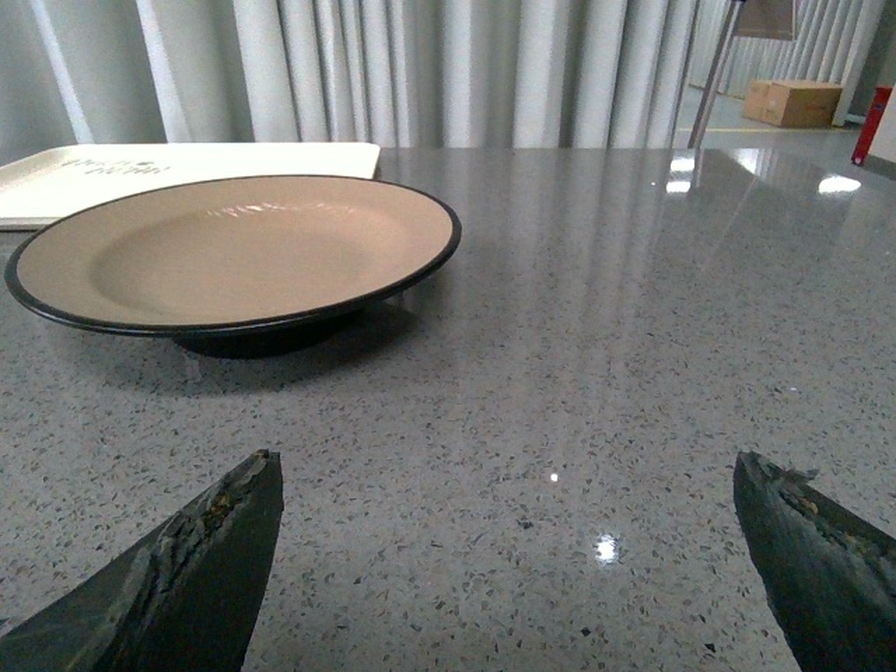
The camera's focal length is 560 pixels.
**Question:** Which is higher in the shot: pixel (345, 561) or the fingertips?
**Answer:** The fingertips are higher in the shot.

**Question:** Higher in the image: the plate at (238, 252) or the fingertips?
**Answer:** In the image, the plate at (238, 252) appears higher than the fingertips.

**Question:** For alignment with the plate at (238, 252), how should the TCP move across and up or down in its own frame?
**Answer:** It's 141 millimetres left and 56 millimetres down.

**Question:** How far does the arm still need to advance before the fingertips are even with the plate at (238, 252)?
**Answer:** It's 255 millimetres.

